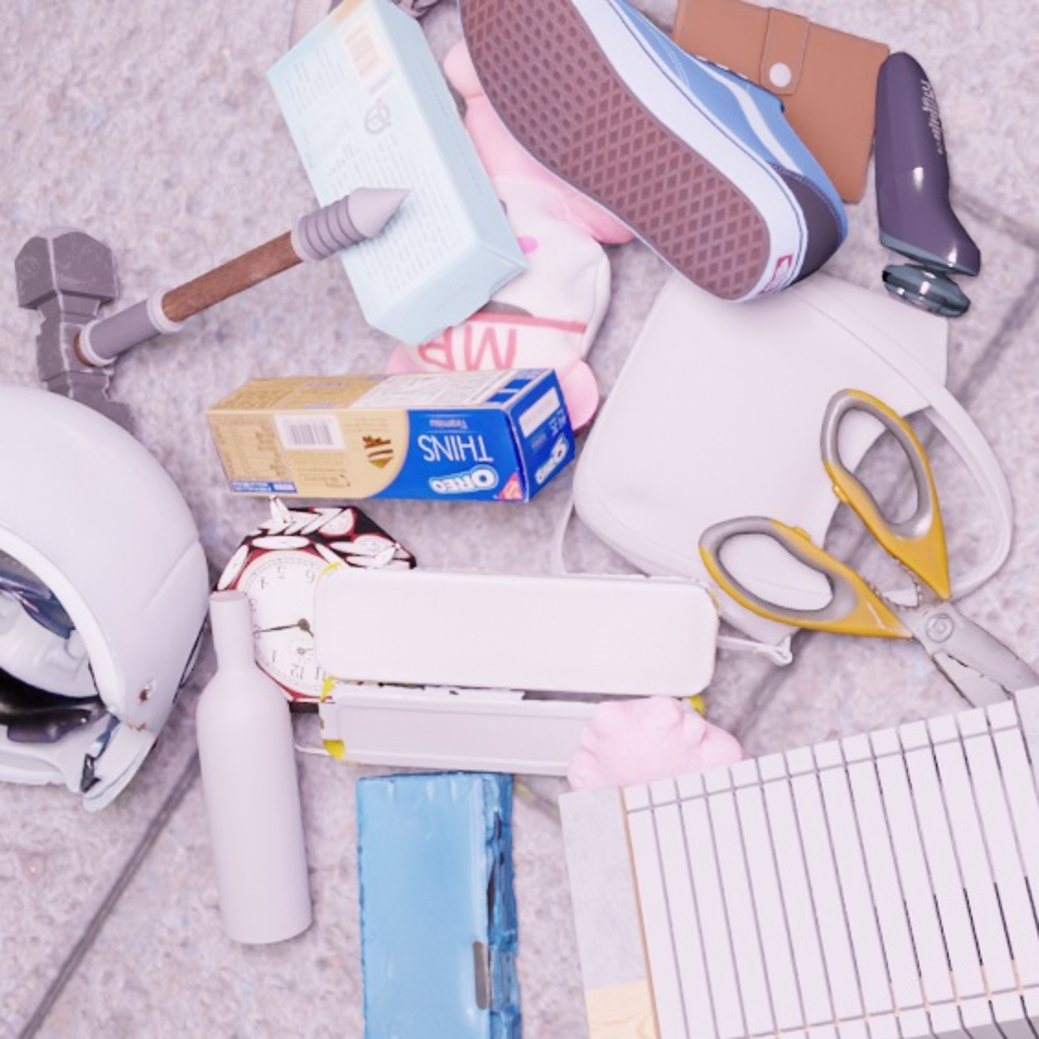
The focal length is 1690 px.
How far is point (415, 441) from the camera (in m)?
0.89
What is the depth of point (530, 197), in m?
0.88
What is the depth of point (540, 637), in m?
0.87
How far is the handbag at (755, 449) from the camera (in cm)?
89.1
